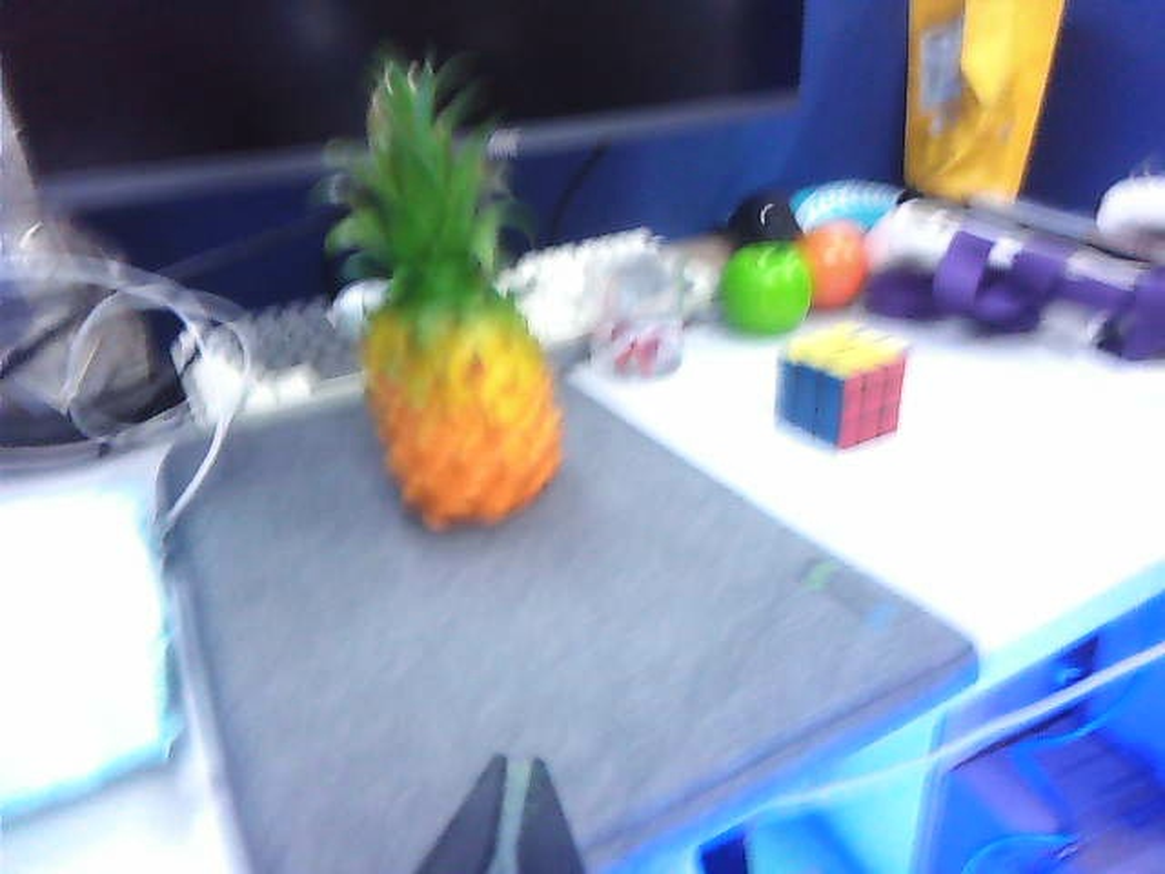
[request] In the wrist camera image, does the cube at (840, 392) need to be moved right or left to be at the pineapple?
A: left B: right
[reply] A
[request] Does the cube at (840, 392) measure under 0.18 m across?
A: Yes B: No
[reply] A
